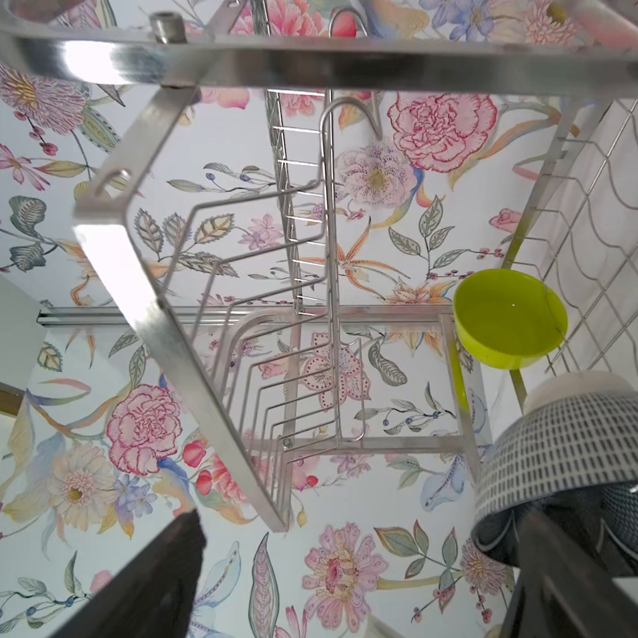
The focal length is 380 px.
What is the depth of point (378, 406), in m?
0.783
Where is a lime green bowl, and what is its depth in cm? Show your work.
Position in the image: (495, 340)
Opposite edges: (456, 319), (567, 319)
Apparent size = 567 − 456 = 111 px
Actual size ≈ 11.1 cm
Depth = focal length × actual size ÷ apparent size = 380 × 11.1 ÷ 111 = 38.0 cm
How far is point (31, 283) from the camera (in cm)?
74.9
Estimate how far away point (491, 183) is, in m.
0.542
